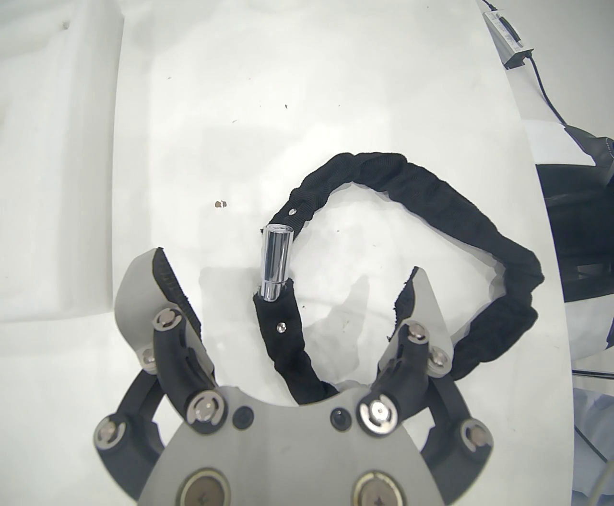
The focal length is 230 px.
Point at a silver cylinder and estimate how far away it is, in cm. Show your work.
Location: (278, 237)
Endpoints: (274, 300), (278, 224)
Apparent size = √((278 - 274)² + (300 - 224)²) = 76 px
True size ≈ 4.9 cm
Distance = focal length · true size / apparent size = 230 · 4.9 / 76 = 14.8 cm
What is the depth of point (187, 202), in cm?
18.3
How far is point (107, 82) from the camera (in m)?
0.188
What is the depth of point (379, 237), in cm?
18.3
